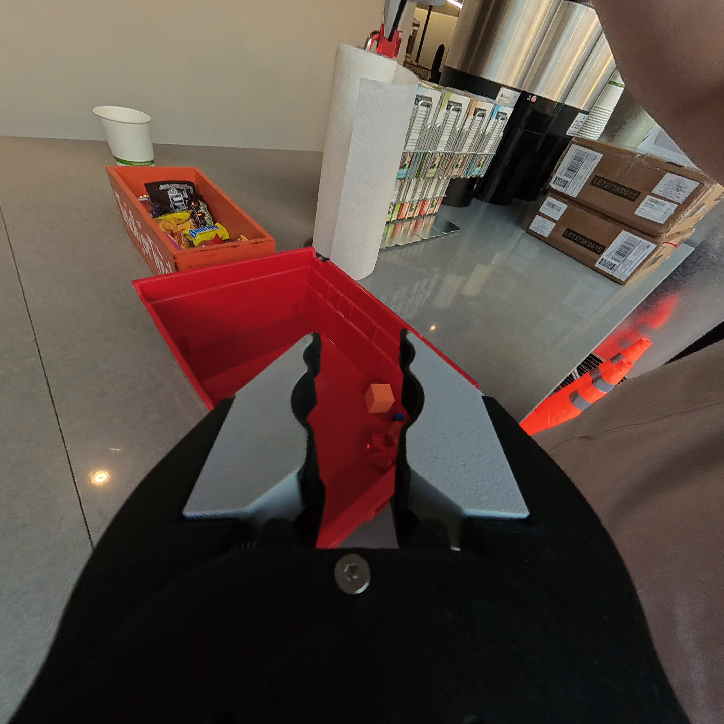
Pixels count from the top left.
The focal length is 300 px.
The range from the camera to point 60,12 is 586 millimeters.
The camera is separated from point 32,143 by 646 millimeters.
The photo places point 348,499 at a depth of 295 millimeters.
